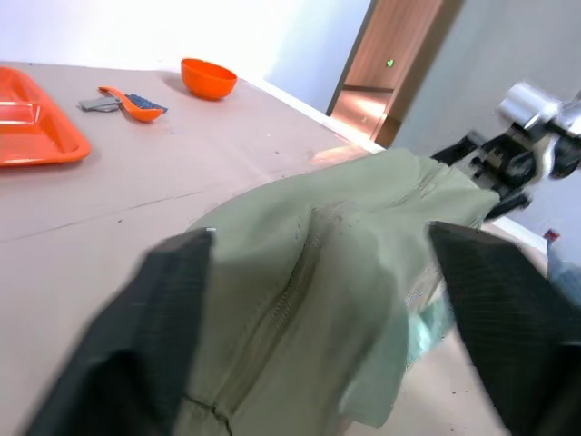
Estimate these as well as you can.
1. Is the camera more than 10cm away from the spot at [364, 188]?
yes
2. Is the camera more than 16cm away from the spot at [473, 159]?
yes
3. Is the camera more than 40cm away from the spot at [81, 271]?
no
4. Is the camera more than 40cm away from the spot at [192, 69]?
yes
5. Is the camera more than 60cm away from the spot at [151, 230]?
no
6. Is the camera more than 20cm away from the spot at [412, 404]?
yes
